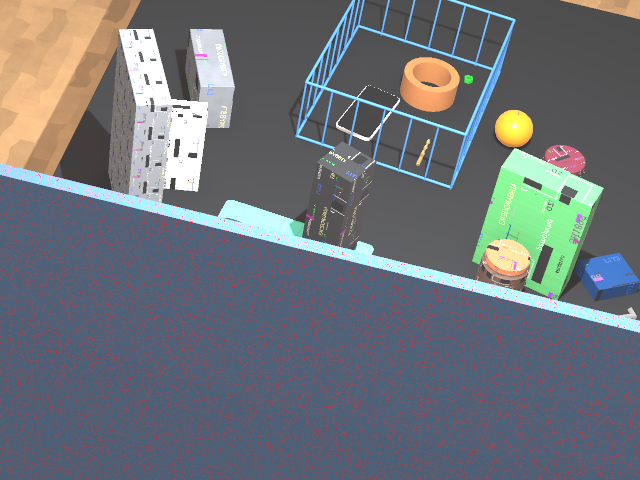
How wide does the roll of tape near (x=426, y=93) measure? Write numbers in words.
ten centimetres
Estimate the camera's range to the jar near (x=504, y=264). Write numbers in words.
two hundred fifty-two centimetres
